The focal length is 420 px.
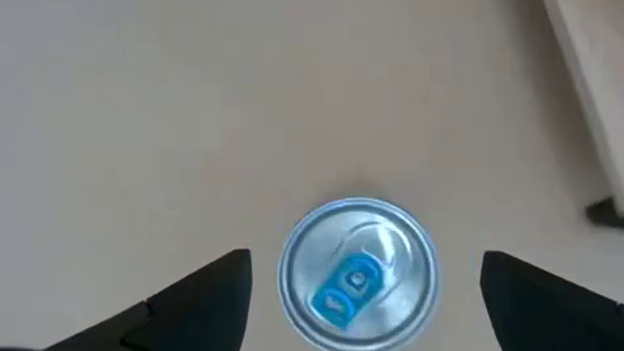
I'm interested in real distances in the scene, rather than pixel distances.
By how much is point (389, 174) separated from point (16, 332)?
0.885ft

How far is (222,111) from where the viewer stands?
10.80 inches

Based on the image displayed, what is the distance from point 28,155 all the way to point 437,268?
276mm

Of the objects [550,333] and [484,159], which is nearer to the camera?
[550,333]

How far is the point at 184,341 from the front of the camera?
0.222ft

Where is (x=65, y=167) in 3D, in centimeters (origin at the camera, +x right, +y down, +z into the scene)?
(-16.1, -0.5, 28.5)

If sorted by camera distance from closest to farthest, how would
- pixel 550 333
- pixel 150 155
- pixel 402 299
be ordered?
pixel 550 333 → pixel 402 299 → pixel 150 155

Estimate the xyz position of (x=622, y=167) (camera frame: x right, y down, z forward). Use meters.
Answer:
(0.156, -0.004, 0.205)

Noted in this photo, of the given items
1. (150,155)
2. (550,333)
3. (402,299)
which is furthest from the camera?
(150,155)

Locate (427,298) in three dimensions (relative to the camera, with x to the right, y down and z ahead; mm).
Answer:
(68, 72, 241)

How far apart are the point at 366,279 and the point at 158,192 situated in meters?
0.14

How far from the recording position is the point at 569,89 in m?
0.25

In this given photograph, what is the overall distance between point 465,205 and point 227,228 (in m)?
0.15

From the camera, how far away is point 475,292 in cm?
25.5

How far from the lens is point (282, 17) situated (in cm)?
27.1

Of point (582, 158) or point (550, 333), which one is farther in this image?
point (582, 158)

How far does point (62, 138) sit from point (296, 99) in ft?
0.52

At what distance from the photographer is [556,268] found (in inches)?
9.84

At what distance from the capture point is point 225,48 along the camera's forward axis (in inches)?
10.80

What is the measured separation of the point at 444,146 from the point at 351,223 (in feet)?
0.25

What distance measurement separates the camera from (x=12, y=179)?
0.29 meters

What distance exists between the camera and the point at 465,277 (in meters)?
0.26

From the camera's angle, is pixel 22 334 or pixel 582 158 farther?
pixel 22 334
